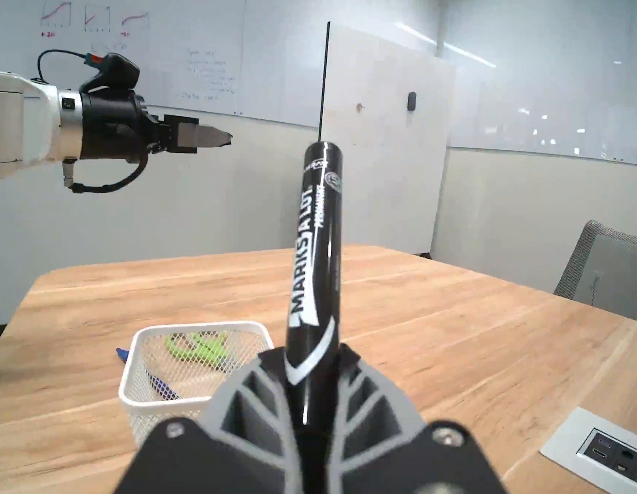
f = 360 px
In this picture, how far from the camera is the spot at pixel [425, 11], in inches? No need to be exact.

The spot at pixel [425, 11] sits about 108 inches away.

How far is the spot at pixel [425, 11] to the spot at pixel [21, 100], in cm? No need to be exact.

322 centimetres

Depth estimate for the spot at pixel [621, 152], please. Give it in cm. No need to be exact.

About 194 centimetres.

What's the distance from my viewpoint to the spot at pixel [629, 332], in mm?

608 millimetres or so.

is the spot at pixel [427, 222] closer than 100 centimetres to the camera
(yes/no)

no

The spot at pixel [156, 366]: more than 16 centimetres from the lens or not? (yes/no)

yes

